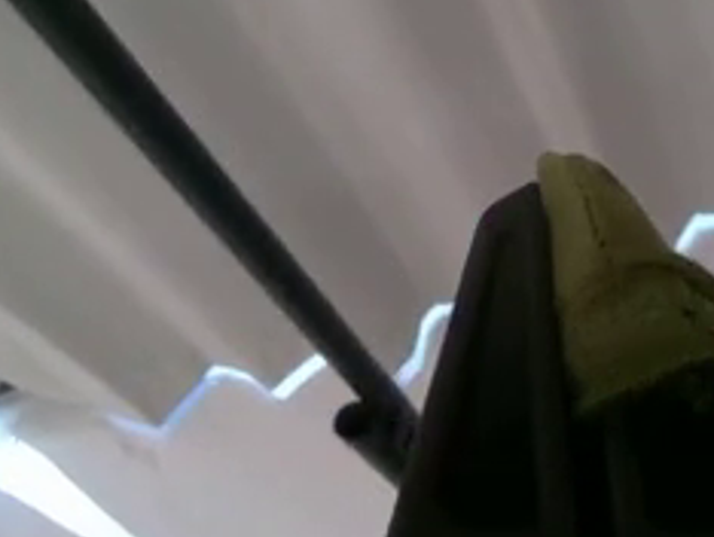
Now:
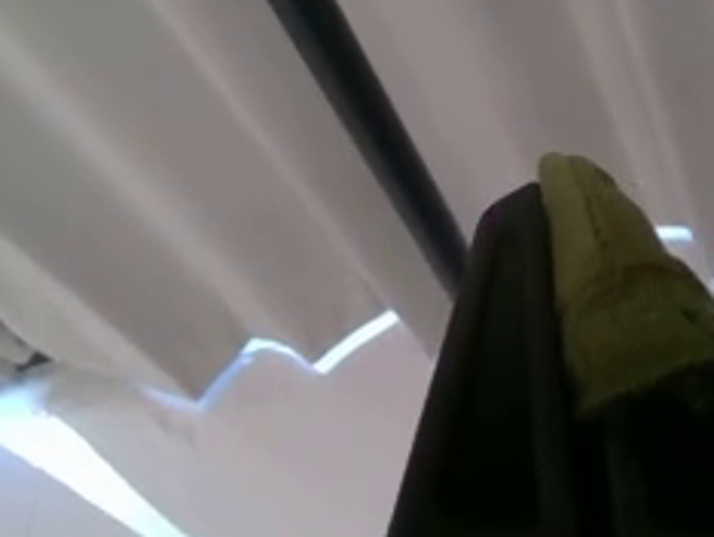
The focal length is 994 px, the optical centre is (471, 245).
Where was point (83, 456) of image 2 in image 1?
[49, 482]
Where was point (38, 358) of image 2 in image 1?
[4, 387]
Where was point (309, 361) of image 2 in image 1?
[268, 387]
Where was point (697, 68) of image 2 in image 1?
[629, 99]
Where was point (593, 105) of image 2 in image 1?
[530, 135]
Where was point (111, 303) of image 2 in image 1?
[69, 334]
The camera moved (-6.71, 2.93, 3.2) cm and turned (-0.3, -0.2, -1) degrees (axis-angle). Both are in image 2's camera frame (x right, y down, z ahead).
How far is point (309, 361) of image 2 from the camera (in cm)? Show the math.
Same point in image 1: (268, 387)
Lens distortion: small
With the camera's turn undone = (268, 387) rotated by (0.3, 0.2, 1) degrees = (269, 378)
Disparity in x = 269 − 309 = -40 px
Pixels from centre = 269 − 471 = -202 px
Depth = (focal length × move right − pixels from centre × move ahead) ÷ disparity = (994 × (-6.71) − (-202) × 3.2) ÷ (-40) = (-6669.74 − (-646.4)) ÷ (-40) = -6023.34 ÷ (-40) = 150.6 cm
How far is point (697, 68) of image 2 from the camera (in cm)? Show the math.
Same point in image 1: (629, 99)
Lens distortion: small
With the camera's turn undone = (629, 99) rotated by (0.3, 0.2, 1) degrees = (635, 96)
Disparity in x = 635 − 697 = -62 px
Pixels from centre = 635 − 471 = 164 px
Depth = (focal length × move right − pixels from centre × move ahead) ÷ disparity = (994 × (-6.71) − 164 × 3.2) ÷ (-62) = (-6669.74 − 524.8) ÷ (-62) = -7194.54 ÷ (-62) = 116.0 cm
